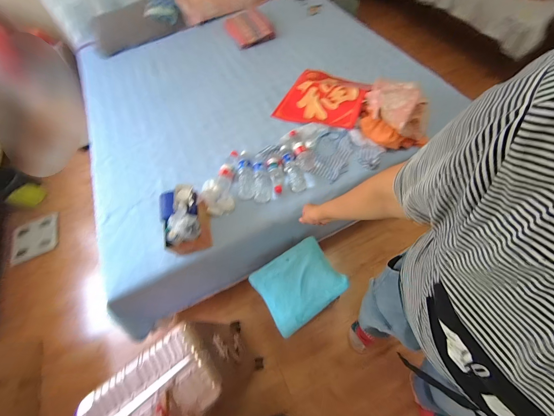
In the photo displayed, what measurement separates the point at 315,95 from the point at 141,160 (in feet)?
2.946

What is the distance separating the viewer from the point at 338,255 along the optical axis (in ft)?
4.384

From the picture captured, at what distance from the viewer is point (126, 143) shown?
47.87 inches

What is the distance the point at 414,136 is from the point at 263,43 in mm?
1102

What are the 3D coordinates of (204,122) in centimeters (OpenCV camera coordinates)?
(-37.2, -43.7, 120.6)

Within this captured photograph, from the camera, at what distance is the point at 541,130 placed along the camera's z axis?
15.8cm

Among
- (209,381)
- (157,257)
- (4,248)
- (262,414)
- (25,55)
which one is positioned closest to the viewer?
(209,381)

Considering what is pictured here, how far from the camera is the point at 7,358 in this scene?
1084 millimetres

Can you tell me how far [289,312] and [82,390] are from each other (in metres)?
1.073

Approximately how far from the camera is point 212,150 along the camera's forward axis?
44.79 inches

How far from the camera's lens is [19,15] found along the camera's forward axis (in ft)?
5.597

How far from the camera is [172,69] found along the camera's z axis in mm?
1435

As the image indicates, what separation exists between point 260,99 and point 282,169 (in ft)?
1.670

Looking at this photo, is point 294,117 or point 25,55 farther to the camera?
point 25,55

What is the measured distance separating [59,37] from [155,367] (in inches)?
102.75

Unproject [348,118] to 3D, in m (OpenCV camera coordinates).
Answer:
(0.318, -0.398, 1.047)

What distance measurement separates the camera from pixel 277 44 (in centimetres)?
150.6

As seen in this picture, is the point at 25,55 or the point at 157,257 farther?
the point at 25,55

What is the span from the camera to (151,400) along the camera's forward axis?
625mm

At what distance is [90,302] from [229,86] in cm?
147.7

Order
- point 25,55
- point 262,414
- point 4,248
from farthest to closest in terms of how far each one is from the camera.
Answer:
1. point 25,55
2. point 4,248
3. point 262,414

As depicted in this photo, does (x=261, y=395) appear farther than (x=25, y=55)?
No

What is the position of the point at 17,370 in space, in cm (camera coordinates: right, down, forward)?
(-117.7, 73.8, 107.2)
